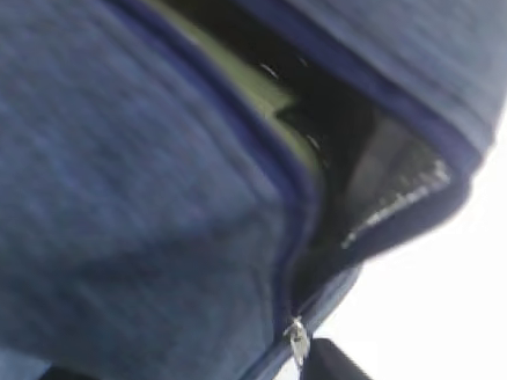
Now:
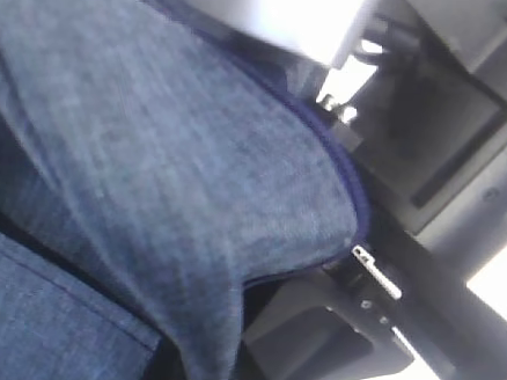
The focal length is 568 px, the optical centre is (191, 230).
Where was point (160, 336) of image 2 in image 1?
moved
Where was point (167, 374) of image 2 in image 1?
on the gripper
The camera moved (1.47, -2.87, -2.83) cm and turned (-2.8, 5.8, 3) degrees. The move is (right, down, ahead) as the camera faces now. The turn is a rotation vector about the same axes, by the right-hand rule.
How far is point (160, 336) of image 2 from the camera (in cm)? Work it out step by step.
Match in image 1: it moved, so can't triangulate
Estimated depth ~ 11.2 cm
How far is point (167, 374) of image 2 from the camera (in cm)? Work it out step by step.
Match in image 1: it moves with the camera, so can't triangulate
Estimated depth ~ 9.9 cm
